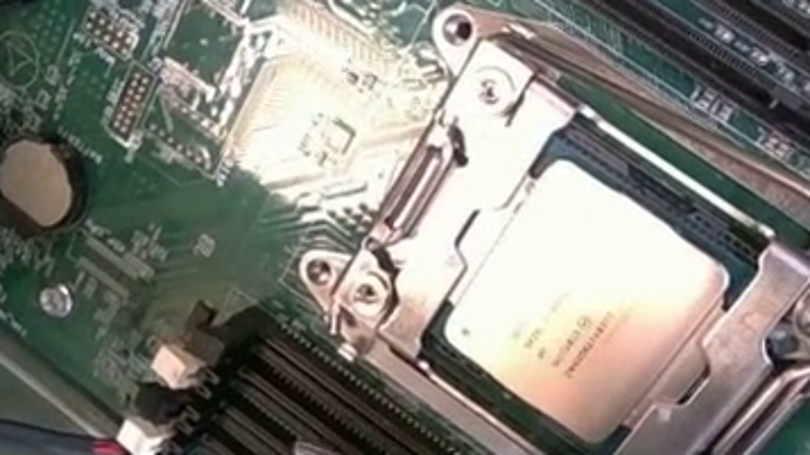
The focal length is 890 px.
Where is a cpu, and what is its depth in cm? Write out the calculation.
Position in the image: (578, 304)
Edge pixels: (519, 395), (652, 212)
Size in the image = sqrt((652 - 519)^2 + (395 - 212)^2) = 226 px
Actual size ≈ 4.2 cm
Depth = focal length * actual size / size in the image = 890 * 4.2 / 226 = 16.5 cm
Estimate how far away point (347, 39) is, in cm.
17.2
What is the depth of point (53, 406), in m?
0.210
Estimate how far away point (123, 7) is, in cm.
18.6
